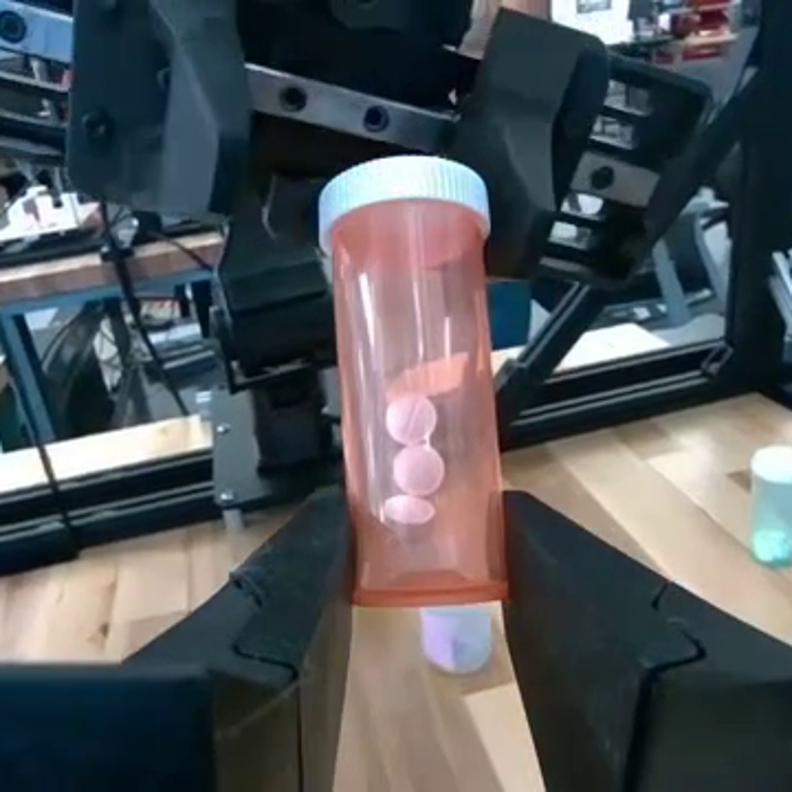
Query: Give your best guess for how wide the pink medicine bottle at (403, 207) is.
Result: I'd estimate 1 in.
Query: The pink medicine bottle at (403, 207) — depth?
Result: 4 in from the camera.
